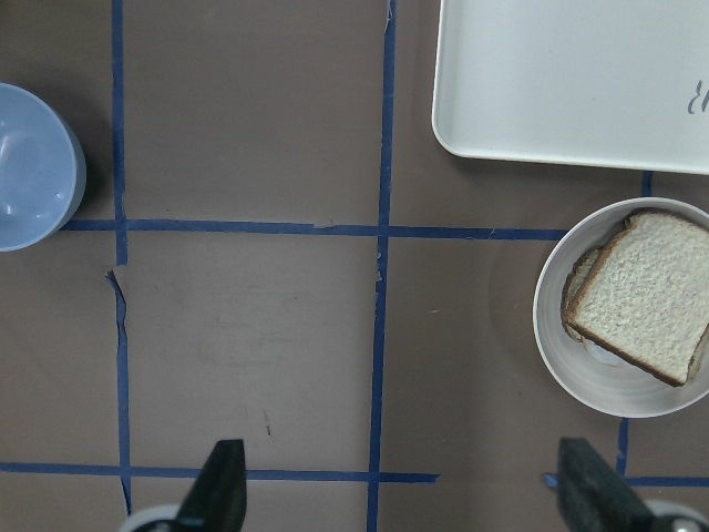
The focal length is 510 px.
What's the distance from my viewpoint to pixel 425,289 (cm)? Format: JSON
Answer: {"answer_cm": 48.5}
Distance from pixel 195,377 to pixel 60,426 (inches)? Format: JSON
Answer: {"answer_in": 5.6}
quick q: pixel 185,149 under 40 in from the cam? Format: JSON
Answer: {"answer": true}
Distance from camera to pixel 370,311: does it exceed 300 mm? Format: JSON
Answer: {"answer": true}
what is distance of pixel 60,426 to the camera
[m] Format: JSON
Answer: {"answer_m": 0.499}
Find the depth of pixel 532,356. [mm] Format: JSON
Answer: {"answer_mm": 494}
